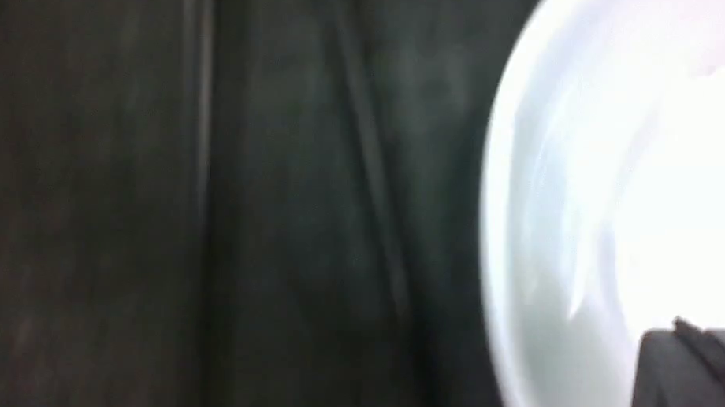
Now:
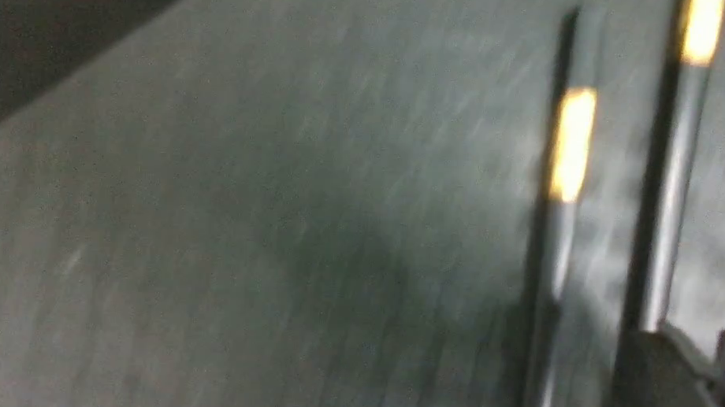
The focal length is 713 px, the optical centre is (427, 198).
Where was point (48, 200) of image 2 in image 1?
out of view
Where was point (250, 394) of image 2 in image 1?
out of view
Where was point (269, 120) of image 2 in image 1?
out of view
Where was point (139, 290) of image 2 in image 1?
out of view
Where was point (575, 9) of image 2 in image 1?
out of view
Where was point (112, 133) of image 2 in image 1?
out of view
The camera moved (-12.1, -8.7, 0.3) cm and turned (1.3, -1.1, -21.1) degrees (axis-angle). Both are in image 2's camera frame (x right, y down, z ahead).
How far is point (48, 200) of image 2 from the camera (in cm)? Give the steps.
Same point in image 1: out of view, so can't triangulate
Depth ~ 15.8 cm
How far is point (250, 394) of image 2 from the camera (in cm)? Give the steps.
Same point in image 1: out of view, so can't triangulate
Depth ~ 15.8 cm
